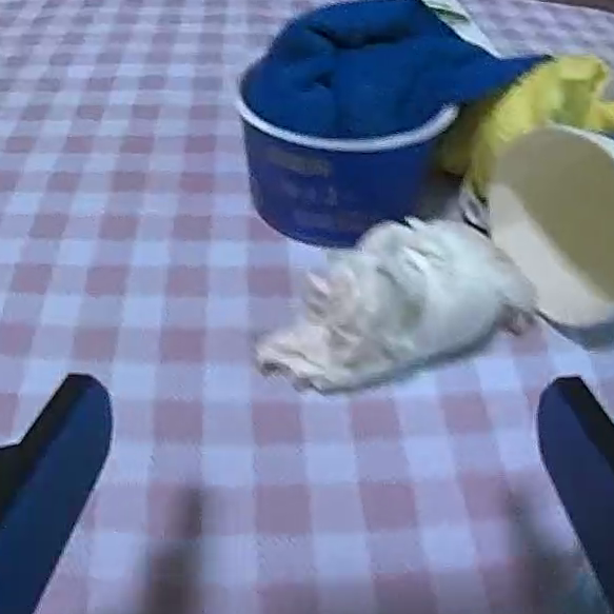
Moving the white crumpled tissue away from the photo's centre by pushing: which side is the pusher on, left or right? Answer: left
If you read the photo like a line of English text, does the white crumpled tissue come before or after the middle? Answer: after
